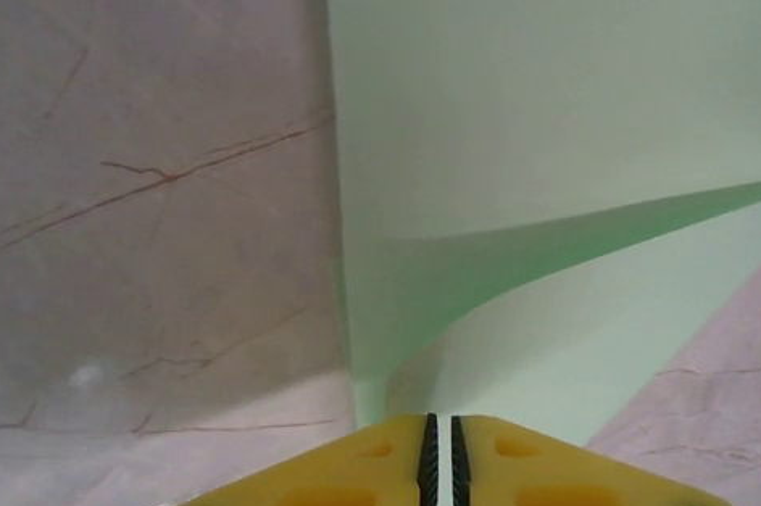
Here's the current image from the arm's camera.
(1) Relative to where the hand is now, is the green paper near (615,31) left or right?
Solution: right
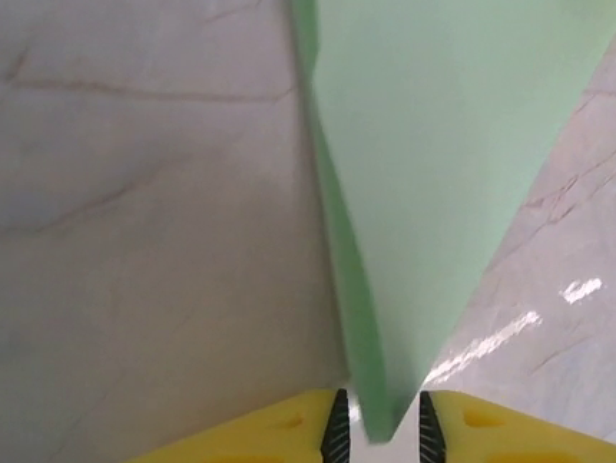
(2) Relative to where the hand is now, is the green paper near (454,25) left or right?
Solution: right
